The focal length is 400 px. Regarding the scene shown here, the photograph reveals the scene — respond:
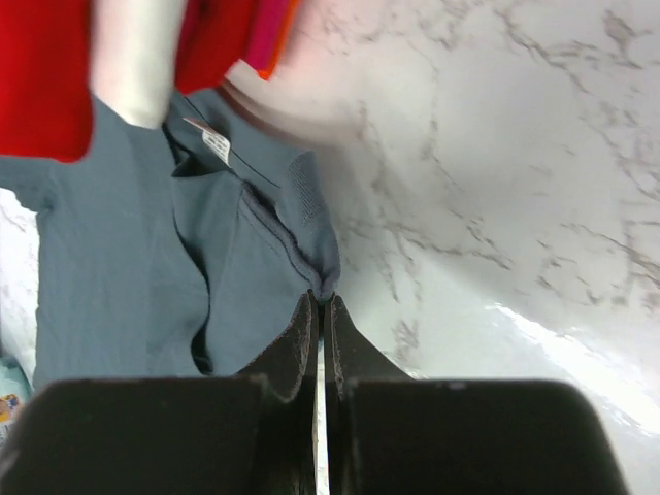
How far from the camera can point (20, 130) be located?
13.5cm

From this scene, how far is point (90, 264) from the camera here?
1.161 feet

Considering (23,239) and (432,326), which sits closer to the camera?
(432,326)

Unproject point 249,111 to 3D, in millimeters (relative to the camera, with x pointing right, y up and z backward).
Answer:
(-43, 75, -220)

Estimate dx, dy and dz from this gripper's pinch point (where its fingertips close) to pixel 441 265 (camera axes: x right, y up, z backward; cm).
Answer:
(5.0, 1.4, -2.1)

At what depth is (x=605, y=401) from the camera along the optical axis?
5.62 inches

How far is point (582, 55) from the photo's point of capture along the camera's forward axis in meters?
0.126

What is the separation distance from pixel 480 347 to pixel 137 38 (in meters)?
0.168

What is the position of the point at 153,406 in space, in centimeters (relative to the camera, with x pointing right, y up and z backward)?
(-1.4, -1.3, -3.3)

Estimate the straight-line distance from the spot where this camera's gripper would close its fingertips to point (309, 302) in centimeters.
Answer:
1.6

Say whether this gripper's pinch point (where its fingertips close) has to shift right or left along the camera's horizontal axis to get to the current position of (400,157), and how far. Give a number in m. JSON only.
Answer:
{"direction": "right", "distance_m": 0.033}

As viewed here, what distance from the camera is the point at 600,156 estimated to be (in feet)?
0.421

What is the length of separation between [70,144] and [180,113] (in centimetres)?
10.9

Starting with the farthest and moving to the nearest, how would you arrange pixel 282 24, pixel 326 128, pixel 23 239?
pixel 23 239 → pixel 326 128 → pixel 282 24

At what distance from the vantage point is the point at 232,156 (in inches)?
8.44

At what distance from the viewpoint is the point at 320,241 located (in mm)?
152

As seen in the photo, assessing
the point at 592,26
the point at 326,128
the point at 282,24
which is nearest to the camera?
the point at 592,26

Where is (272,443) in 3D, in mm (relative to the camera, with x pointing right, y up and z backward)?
(-6, -21, -43)

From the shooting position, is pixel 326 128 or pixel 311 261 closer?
pixel 311 261

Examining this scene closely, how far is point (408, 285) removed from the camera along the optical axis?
182 mm

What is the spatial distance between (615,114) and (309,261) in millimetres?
111

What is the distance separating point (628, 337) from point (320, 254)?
0.109m

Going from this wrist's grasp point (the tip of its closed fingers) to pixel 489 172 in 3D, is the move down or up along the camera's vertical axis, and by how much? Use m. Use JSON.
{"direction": "up", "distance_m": 0.049}

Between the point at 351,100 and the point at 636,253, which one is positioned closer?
the point at 636,253

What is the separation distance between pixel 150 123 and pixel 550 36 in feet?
0.451

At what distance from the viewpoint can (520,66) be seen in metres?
0.137

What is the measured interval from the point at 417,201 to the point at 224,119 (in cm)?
12.2
